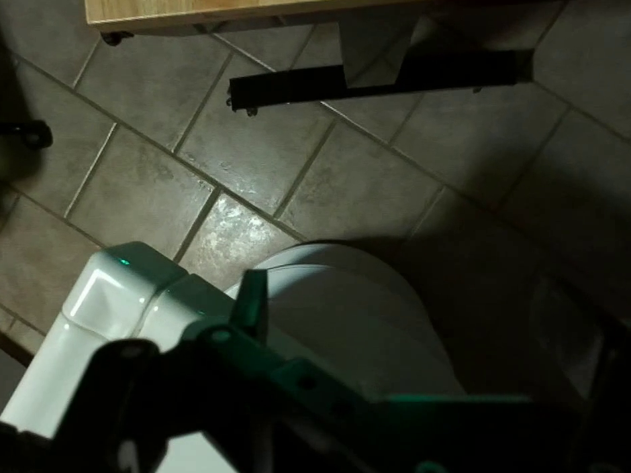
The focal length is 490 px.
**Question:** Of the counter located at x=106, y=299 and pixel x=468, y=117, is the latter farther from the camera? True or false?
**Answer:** true

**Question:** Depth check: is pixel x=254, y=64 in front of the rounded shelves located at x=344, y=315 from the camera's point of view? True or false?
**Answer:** false

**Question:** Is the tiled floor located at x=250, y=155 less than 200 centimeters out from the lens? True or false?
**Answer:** true

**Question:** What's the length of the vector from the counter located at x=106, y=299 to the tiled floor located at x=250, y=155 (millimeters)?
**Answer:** 984 millimeters

